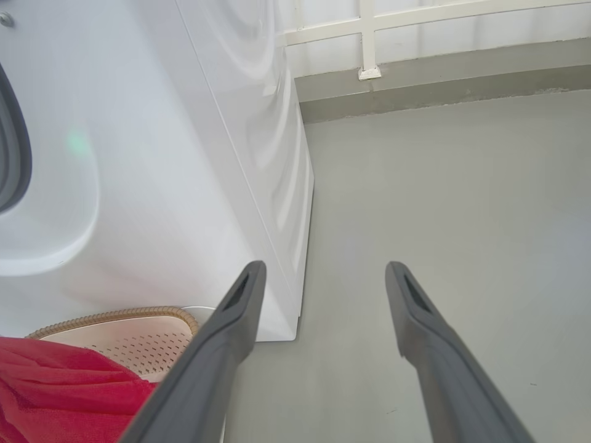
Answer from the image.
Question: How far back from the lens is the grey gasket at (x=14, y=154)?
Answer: about 27.3 centimetres

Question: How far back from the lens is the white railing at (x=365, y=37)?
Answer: about 98.0 centimetres

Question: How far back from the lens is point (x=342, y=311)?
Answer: about 48.6 centimetres

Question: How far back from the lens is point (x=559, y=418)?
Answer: about 30.8 centimetres

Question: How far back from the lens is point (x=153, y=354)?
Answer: about 43.8 centimetres

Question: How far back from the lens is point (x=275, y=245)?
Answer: about 38.2 centimetres

